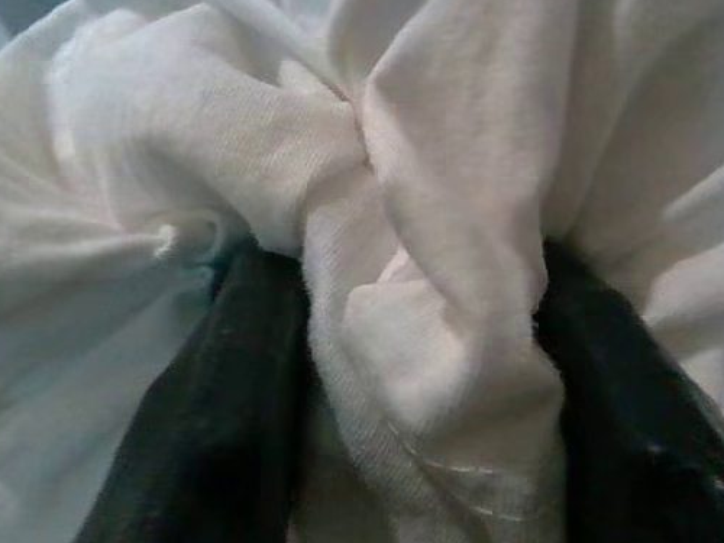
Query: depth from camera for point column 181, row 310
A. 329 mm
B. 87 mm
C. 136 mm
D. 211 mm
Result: B.
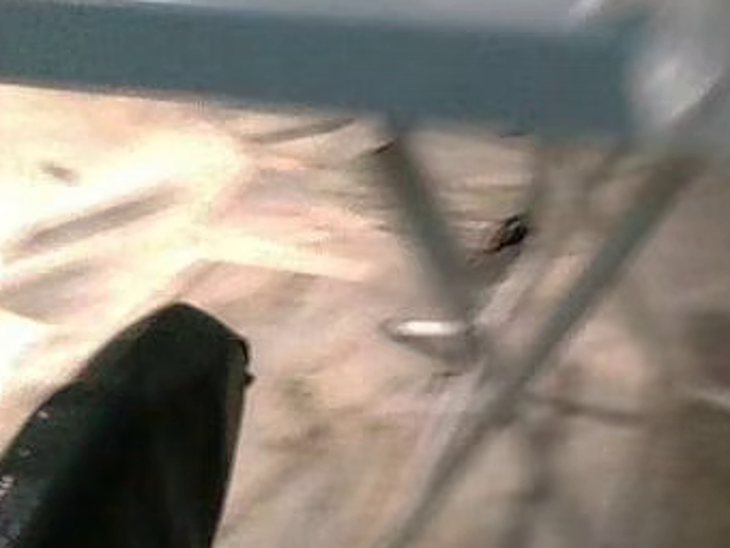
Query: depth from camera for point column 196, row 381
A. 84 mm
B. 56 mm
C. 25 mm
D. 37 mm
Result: A.
